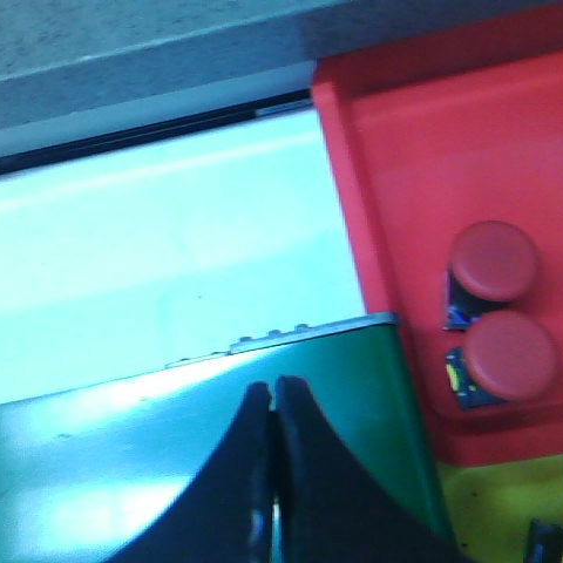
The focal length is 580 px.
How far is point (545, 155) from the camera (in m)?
0.351
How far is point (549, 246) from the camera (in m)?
0.332
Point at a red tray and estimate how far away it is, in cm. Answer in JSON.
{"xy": [535, 143], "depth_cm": 35.4}
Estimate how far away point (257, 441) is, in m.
0.087
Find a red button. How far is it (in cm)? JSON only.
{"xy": [508, 351], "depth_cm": 24.1}
